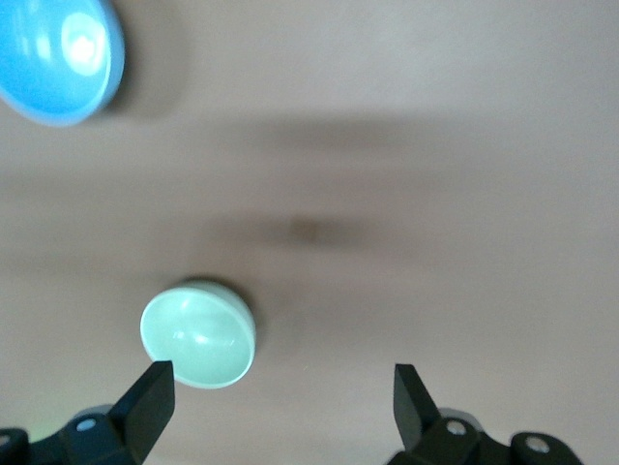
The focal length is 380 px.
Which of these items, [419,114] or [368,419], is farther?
[368,419]

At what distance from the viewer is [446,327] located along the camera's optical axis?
0.426 meters

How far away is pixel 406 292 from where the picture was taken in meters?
0.416

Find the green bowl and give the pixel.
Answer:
[198,334]

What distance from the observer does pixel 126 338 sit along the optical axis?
505 mm

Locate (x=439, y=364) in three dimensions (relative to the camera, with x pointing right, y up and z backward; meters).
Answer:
(0.153, -0.156, -0.446)

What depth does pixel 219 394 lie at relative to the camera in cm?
51.9

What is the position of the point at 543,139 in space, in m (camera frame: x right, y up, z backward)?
(0.211, 0.086, -0.339)

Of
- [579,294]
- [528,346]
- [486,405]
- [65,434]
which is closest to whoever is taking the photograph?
[65,434]

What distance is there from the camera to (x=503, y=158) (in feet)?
1.148

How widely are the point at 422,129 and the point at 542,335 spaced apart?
0.875 ft

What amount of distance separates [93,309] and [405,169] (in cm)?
43.5

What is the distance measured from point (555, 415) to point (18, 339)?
72.7 cm

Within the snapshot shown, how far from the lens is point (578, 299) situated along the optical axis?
390 mm

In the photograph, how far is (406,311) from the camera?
1.395ft

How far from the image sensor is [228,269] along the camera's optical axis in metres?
0.440

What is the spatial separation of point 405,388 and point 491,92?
300mm

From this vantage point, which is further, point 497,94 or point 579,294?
point 579,294
